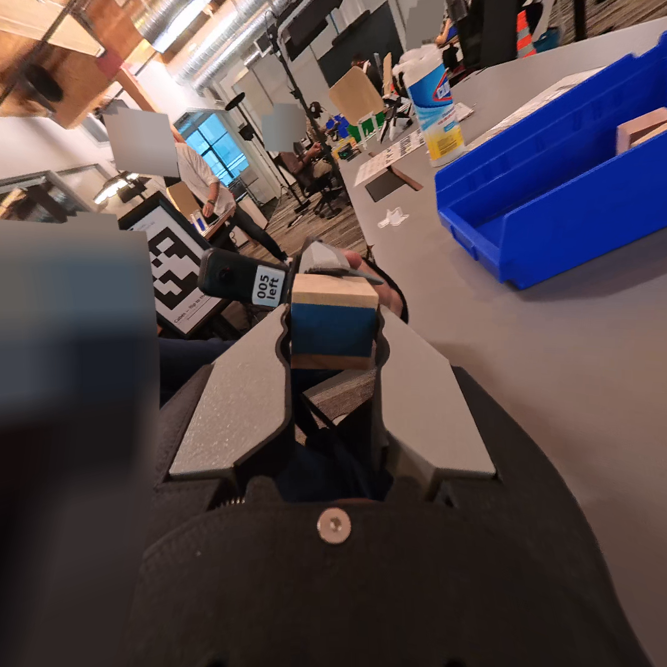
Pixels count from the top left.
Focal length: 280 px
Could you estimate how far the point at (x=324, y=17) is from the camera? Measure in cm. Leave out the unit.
118.0
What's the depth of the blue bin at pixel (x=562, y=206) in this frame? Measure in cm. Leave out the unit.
24.6
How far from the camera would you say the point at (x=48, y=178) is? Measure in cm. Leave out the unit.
359.4
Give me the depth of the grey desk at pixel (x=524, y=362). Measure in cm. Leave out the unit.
25.5
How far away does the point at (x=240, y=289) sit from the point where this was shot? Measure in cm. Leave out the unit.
27.4
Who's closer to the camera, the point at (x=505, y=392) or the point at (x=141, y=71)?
point at (x=505, y=392)
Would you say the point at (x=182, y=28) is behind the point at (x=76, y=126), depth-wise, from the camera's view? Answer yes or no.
No.
